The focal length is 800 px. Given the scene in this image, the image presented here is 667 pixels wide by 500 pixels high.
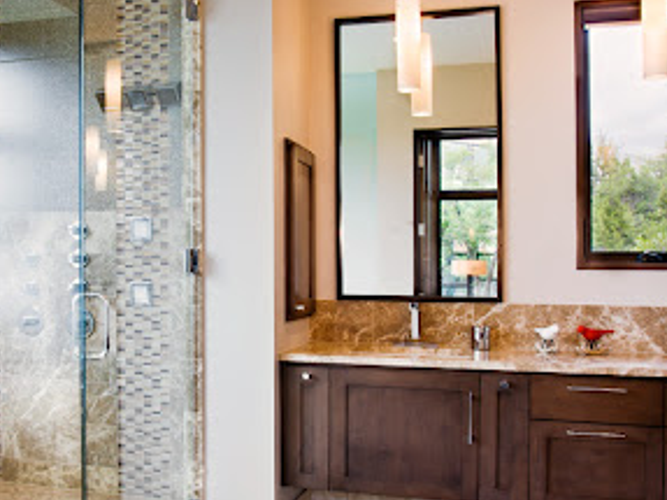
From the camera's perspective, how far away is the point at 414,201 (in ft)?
12.5

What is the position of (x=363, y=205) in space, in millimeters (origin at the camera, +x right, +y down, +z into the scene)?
(131, -209, 3873)

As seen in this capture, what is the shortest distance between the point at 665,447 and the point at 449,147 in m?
1.54

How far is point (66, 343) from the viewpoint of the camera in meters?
2.62

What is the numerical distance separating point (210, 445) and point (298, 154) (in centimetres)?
132

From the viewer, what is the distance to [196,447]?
333 centimetres

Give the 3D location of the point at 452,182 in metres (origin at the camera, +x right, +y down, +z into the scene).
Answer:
(0.53, -0.31, 3.80)

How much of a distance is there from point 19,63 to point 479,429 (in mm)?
2207

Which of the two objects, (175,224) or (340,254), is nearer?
(175,224)

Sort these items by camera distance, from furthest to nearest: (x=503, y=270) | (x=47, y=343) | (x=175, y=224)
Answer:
(x=503, y=270) → (x=175, y=224) → (x=47, y=343)

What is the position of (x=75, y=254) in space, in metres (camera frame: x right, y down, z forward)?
(-0.88, 0.02, 2.65)

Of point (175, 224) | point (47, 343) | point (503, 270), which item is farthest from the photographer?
point (503, 270)

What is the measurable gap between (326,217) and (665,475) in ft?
5.85

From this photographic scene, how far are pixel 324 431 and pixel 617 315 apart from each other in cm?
139

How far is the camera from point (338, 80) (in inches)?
155

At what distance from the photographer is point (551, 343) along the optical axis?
3584 mm

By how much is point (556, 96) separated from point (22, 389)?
102 inches

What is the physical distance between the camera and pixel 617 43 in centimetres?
372

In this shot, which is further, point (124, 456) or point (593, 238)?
point (593, 238)

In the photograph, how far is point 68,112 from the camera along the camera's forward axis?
2635 millimetres

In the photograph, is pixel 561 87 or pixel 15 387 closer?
pixel 15 387

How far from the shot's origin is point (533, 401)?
3243mm

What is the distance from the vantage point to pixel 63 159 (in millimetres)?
2618
